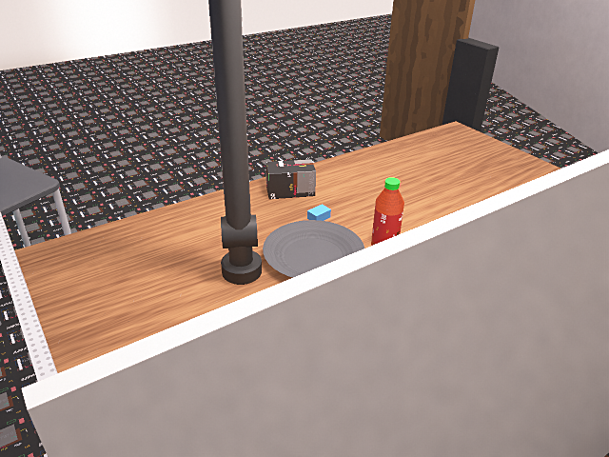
Tell me the distance between the bottle located at <387, 212> and the box located at <290, 179>. Measure in meters. Round it.
Answer:
0.3m
the depth at the block located at <319, 213> (meters)? Round it.
Answer:
1.2m
Measure the straight-line distance from the plate located at <308, 246> to the block located at <319, 213>. Measure in meters. Round it.
Answer:
0.1m
What's the depth of the spot at pixel <597, 156> in this frame (meters)? Round it.
Answer:
0.7m
